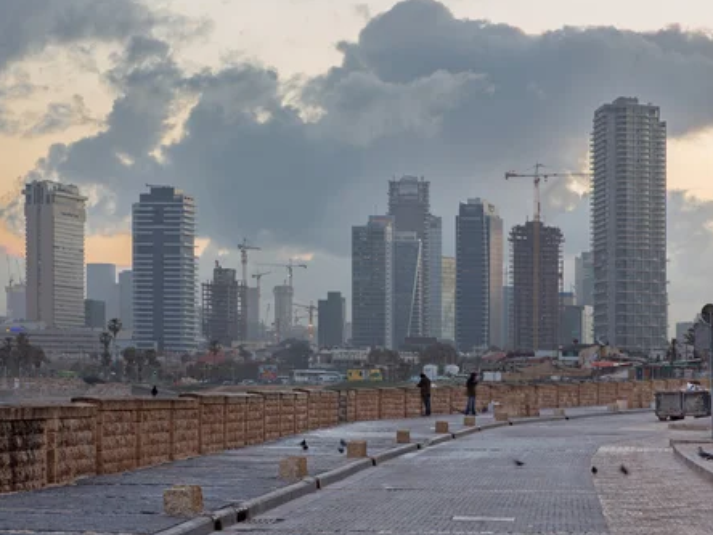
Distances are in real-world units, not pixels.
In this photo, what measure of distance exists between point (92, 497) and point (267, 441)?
17538 mm

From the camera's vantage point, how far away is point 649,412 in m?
71.5

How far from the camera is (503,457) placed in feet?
112

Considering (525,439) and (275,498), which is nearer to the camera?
(275,498)

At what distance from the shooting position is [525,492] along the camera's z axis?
23.9m

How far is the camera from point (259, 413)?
37.4 metres

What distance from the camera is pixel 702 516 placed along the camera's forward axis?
64.8 feet

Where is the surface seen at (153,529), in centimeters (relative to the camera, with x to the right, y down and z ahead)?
(-224, 288, 1700)

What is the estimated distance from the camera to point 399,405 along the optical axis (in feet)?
203

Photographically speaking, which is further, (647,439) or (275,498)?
(647,439)

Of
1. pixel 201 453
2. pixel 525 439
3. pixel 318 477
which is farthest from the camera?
pixel 525 439

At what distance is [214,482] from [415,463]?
8.72 m

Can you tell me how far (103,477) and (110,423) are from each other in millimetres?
1204

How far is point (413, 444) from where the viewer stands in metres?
38.2

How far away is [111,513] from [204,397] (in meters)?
13.0

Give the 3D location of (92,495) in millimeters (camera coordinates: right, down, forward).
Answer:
(-3624, 3129, 21154)

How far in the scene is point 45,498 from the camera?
20366mm

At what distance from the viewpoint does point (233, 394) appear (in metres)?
35.5

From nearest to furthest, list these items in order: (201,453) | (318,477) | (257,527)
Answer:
(257,527) < (318,477) < (201,453)

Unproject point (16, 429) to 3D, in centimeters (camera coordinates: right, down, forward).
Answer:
(-464, 222, 2105)

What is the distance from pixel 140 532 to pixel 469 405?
43722 millimetres

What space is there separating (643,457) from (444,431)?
11504mm

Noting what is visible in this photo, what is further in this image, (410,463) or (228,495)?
(410,463)
